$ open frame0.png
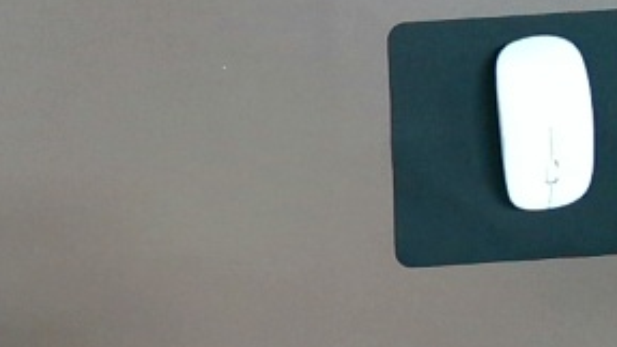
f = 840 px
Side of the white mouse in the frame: right.
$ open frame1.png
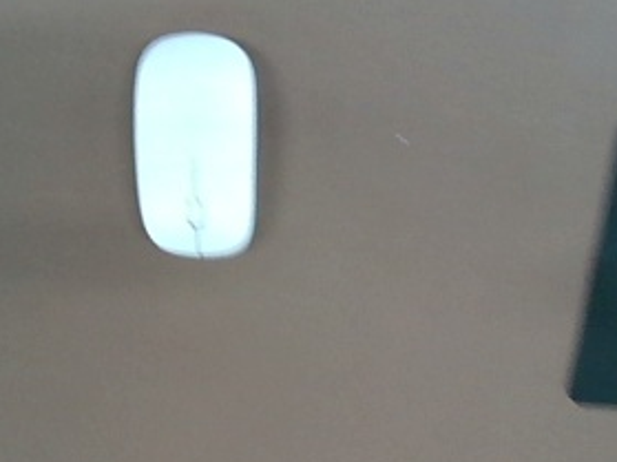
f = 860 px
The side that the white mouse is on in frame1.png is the left.
